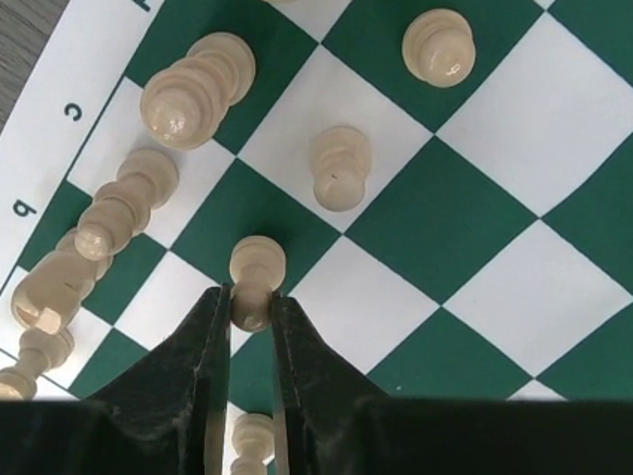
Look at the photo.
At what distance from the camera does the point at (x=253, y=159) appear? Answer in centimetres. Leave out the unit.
15.8
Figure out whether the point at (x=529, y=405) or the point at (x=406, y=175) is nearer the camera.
point at (x=529, y=405)
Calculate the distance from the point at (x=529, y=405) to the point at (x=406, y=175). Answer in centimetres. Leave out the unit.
12.6
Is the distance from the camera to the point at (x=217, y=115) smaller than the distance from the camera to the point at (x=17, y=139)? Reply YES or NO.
YES
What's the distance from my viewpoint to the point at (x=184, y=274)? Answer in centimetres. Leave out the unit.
17.6
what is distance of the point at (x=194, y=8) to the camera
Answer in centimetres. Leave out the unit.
14.2
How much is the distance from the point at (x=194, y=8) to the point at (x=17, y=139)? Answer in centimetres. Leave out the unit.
6.5
